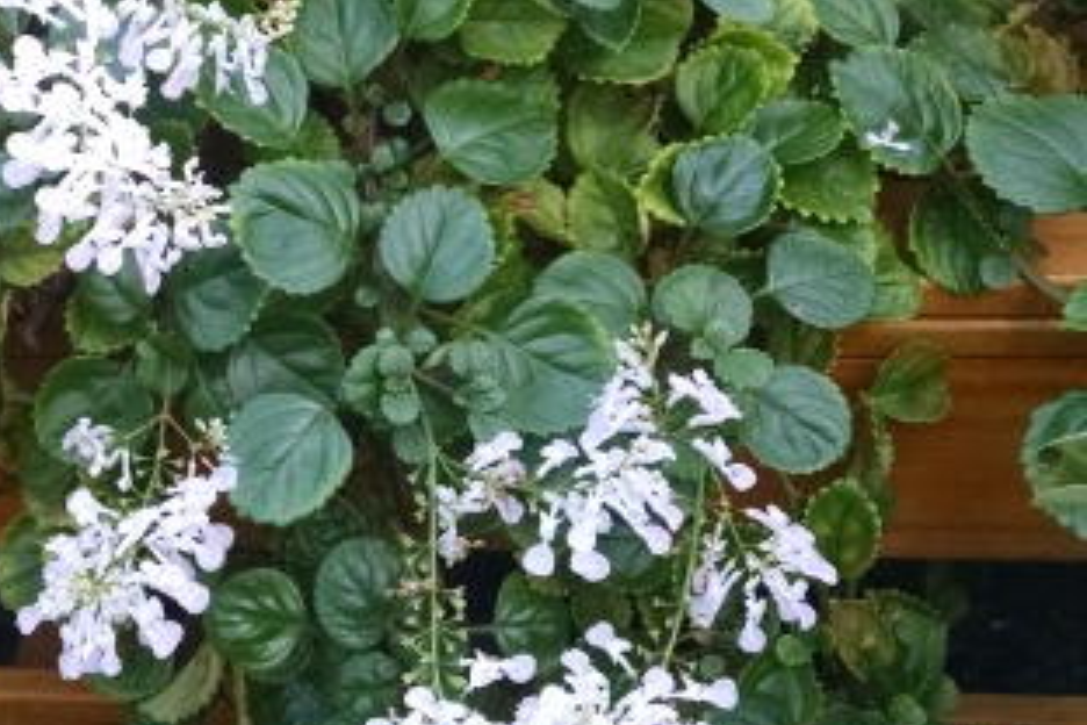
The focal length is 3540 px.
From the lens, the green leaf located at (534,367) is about 1.41 meters away.
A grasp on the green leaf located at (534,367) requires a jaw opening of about 0.05 meters.
